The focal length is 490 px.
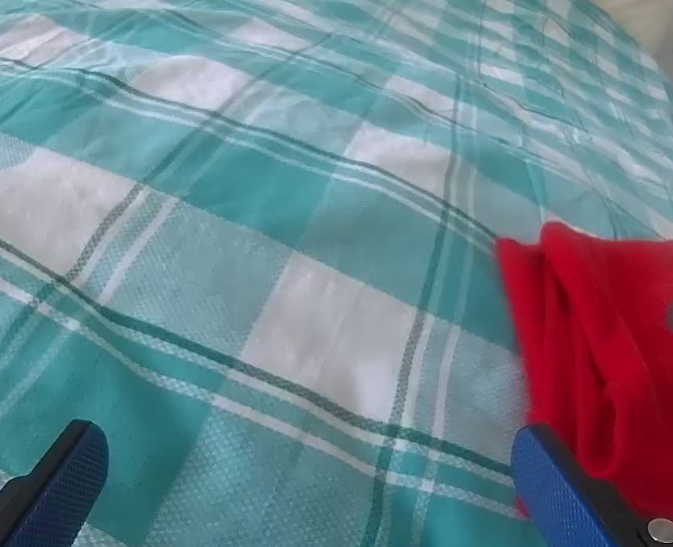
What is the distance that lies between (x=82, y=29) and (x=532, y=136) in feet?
1.59

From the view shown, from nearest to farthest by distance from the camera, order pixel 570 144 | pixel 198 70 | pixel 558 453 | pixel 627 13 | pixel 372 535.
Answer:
pixel 558 453 → pixel 372 535 → pixel 198 70 → pixel 570 144 → pixel 627 13

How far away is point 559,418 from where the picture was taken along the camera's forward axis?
214mm

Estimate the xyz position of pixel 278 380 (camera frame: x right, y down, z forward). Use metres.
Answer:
(-0.025, 0.046, 0.208)

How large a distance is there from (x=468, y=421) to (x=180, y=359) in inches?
5.39

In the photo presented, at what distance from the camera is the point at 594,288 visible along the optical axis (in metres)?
0.26

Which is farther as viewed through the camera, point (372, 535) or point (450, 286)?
point (450, 286)

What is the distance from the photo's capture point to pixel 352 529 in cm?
16.9

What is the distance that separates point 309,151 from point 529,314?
172 mm

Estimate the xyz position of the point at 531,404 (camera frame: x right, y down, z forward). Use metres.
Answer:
(0.102, 0.067, 0.234)

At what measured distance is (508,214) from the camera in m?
0.35

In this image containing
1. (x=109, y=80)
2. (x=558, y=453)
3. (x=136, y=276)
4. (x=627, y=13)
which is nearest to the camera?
(x=558, y=453)

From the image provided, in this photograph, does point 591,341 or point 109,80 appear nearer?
point 591,341

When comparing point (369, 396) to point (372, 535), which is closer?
point (372, 535)

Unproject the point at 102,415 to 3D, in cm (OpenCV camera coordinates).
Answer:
(-8.7, 5.3, 16.4)

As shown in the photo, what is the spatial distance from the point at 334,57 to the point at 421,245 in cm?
28.7

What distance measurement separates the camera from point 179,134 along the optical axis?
0.960ft

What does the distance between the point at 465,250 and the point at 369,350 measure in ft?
0.34

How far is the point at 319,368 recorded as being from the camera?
0.22m

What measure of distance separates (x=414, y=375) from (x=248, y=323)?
84mm

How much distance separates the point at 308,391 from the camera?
0.686 ft

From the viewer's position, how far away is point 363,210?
29.0 centimetres

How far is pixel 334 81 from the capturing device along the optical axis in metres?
0.42
